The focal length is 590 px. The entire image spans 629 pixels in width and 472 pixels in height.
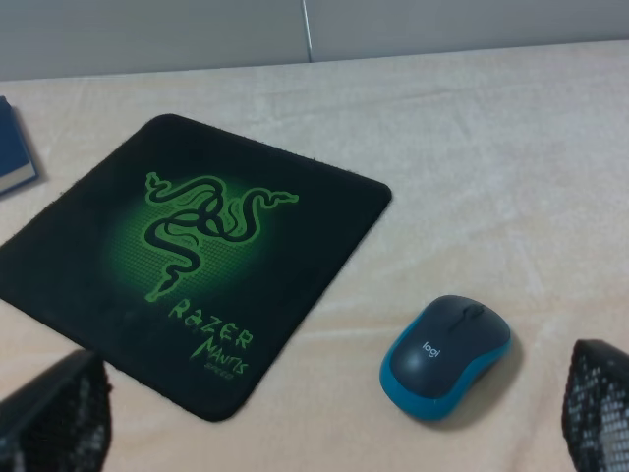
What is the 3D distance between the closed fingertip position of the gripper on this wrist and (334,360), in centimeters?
30.2

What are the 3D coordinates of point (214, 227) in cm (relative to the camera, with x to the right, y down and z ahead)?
(-8.6, -1.0, 51.6)

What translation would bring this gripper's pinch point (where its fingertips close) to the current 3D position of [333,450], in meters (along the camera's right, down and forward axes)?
(0.008, 0.102, 0.255)

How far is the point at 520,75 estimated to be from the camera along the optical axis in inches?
24.40

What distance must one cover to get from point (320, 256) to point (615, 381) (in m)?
0.381

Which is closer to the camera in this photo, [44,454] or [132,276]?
[44,454]

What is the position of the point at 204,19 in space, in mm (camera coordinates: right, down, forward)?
(-118, -240, 652)

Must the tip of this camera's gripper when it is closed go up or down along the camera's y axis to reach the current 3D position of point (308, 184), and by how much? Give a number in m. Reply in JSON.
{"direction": "up", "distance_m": 0.081}

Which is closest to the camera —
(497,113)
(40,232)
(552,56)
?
(40,232)

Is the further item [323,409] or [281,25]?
[281,25]

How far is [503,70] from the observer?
2.062 ft

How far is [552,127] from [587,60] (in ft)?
0.400

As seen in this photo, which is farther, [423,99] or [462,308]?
[423,99]

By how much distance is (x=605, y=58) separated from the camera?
621 mm

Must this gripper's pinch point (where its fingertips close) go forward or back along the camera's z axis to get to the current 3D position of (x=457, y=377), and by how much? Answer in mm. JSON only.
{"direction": "forward", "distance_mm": 243}

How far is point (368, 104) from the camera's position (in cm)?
61.7

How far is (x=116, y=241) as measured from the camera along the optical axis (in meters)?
0.518

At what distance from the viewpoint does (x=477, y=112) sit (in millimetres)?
586

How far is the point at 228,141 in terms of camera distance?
0.597 m

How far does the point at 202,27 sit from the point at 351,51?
167 millimetres

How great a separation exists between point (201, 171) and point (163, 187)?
3.9 cm

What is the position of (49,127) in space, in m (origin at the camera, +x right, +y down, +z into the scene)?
(-0.288, -0.122, 0.654)

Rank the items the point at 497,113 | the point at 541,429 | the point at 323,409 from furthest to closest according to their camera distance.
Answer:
the point at 497,113 → the point at 323,409 → the point at 541,429

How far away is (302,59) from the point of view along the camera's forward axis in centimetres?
68.3

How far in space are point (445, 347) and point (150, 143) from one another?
0.384m

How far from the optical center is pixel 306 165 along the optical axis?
55.8 cm

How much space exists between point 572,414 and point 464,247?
361mm
